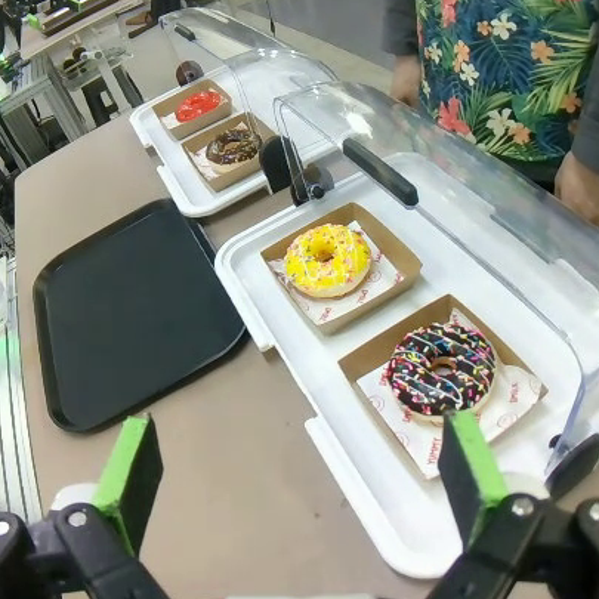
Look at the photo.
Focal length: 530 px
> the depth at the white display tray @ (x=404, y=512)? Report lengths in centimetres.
Close to 38.4 cm.
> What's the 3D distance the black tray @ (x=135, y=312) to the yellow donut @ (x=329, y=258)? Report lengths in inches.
Around 10.0 in, point to point.
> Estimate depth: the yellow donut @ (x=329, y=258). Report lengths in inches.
That's 23.0 in.
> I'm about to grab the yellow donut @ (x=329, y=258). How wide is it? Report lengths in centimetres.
My estimate is 9.2 cm.
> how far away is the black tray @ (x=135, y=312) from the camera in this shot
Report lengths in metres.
0.653 m.
